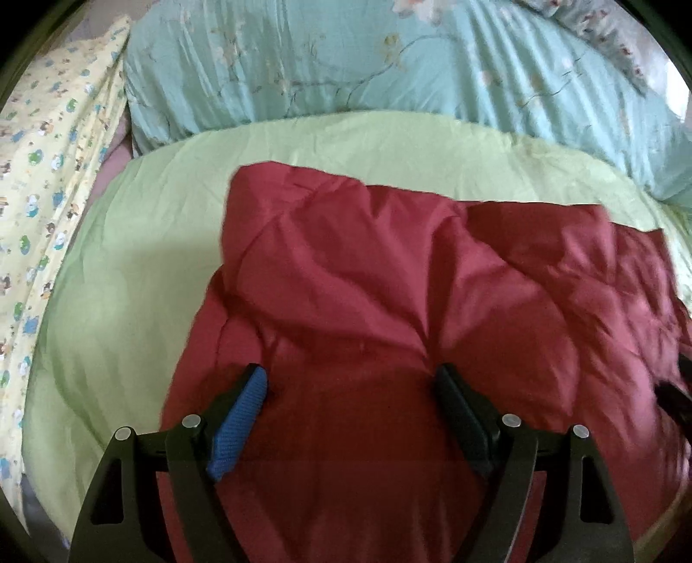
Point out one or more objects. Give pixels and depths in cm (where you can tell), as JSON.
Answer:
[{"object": "turquoise floral duvet", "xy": [389, 65], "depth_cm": 32.1}, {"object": "light green quilt", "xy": [130, 260], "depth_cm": 28.1}, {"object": "yellow cartoon-print sheet", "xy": [43, 173]}, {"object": "dark red quilted padded garment", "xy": [389, 295], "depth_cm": 12.6}]

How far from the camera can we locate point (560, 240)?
5.56 inches

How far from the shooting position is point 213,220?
302 millimetres

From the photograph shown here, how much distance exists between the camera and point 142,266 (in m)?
0.274

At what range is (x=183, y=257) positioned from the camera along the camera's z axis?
0.274 metres

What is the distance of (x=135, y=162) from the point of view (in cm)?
40.8

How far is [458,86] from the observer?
0.338 m

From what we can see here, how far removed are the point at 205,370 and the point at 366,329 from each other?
0.249 ft

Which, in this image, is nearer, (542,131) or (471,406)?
(471,406)

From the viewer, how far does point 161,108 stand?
14.07 inches

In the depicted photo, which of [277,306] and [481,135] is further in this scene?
[481,135]

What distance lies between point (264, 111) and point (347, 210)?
407 millimetres

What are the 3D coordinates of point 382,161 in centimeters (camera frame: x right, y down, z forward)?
(5.0, -16.9, 32.4)

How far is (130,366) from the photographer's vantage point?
20.7cm

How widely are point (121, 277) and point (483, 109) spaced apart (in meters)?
0.634

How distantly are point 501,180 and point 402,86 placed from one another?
0.224 metres

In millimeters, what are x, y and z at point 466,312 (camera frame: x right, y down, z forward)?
(61, 10, 127)

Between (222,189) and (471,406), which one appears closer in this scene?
(471,406)
